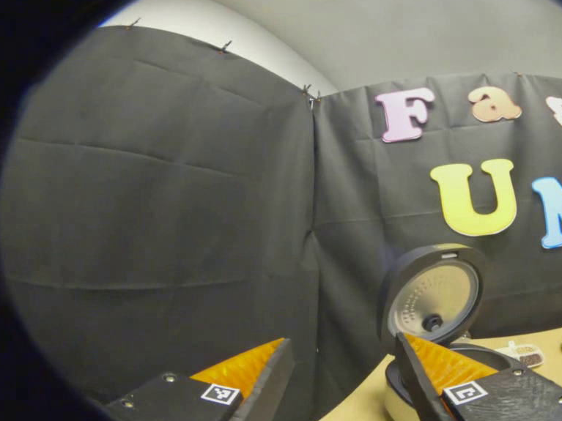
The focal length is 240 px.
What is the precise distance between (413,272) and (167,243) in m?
0.64

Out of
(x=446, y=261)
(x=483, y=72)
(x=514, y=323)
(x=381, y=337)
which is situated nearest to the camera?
(x=446, y=261)

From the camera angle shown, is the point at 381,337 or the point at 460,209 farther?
the point at 460,209

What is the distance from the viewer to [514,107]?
22.95 inches

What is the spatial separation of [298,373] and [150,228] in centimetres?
83.5

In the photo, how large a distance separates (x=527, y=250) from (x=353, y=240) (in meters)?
0.75

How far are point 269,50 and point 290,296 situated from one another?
2.54m

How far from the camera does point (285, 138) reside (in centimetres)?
110.1

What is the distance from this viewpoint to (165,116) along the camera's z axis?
0.68 m

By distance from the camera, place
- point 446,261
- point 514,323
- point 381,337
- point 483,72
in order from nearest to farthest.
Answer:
point 446,261 → point 381,337 → point 514,323 → point 483,72

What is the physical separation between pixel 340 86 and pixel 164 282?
11.662 feet

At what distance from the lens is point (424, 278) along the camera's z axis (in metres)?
0.34

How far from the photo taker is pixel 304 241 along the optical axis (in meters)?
1.02

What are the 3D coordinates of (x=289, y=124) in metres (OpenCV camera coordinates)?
(0.023, -0.506, 1.142)

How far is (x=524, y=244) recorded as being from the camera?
0.51 meters

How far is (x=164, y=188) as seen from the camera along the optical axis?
2.151 feet

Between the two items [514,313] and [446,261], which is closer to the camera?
[446,261]

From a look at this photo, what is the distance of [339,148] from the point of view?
1.12 meters

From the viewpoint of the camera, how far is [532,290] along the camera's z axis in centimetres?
43.8

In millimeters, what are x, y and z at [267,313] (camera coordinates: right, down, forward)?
(-69, 421, 788)

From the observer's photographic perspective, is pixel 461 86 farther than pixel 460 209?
Yes

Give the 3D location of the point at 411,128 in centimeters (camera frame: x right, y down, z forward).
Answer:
(58.5, -45.6, 91.4)

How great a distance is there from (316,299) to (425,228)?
590 mm
